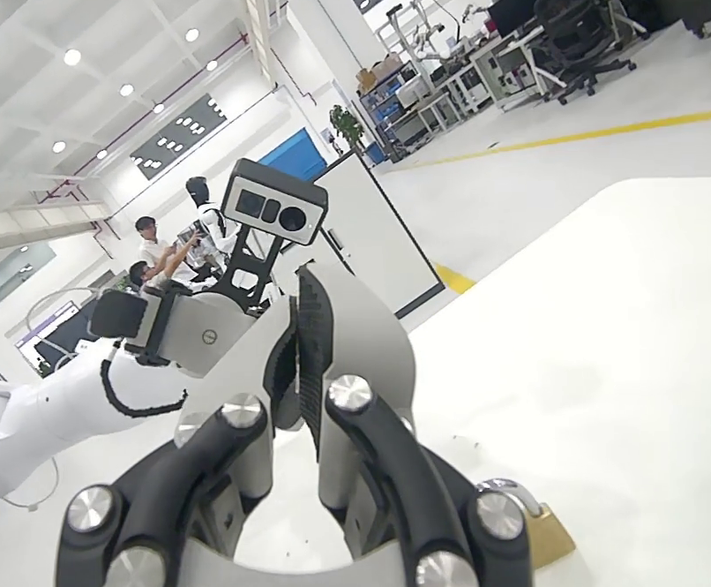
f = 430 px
Query: please estimate depth for the padlock at (x=542, y=533)
Give it in metres.
Result: 0.23 m, roughly.
Query: Find the depth of the spot at (x=448, y=282). Give it in metres.
Result: Close to 2.49 m.
Query: What depth would a depth sensor at the camera report for the spot at (x=433, y=26) in metres?
Result: Its depth is about 5.90 m.
Query: Which of the two, the spot at (x=659, y=446) or the spot at (x=128, y=5), is further from the camera?
Result: The spot at (x=128, y=5), I'd say.
Query: Estimate how far from the lens the spot at (x=331, y=26) is. Give it in metres.
Result: I'd estimate 4.86 m.
Query: which of the spot at (x=362, y=321) and the spot at (x=173, y=75) does the camera see from farther away
Result: The spot at (x=173, y=75) is further.
